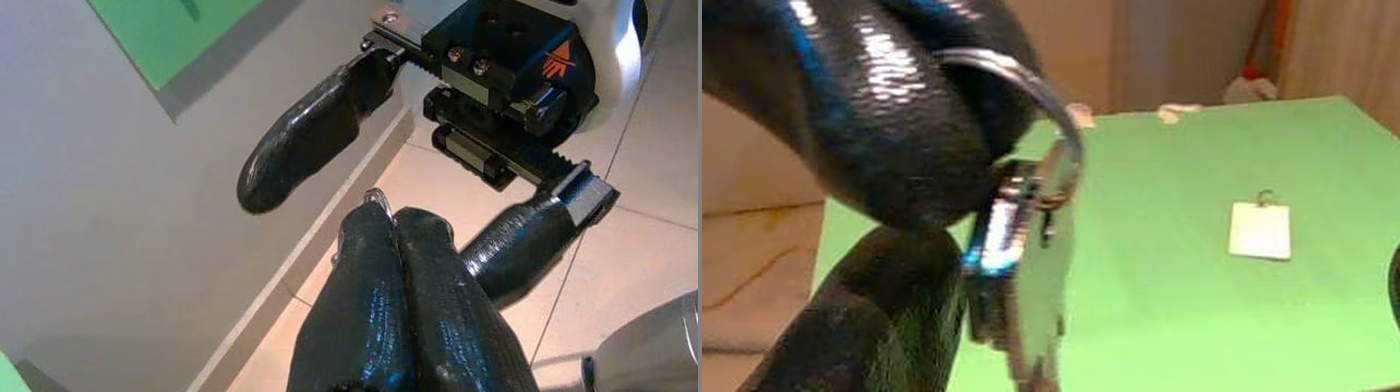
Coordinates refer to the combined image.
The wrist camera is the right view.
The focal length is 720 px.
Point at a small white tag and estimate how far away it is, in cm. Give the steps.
Position in the image: (1259, 230)
Edge pixels: (1230, 225), (1289, 225)
Size in the image = 1289 - 1230 = 59 px
Actual size ≈ 5.4 cm
Depth = focal length * actual size / size in the image = 720 * 5.4 / 59 = 65.9 cm
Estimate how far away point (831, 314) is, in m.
0.072
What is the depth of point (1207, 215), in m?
0.666
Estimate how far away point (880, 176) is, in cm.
6.8
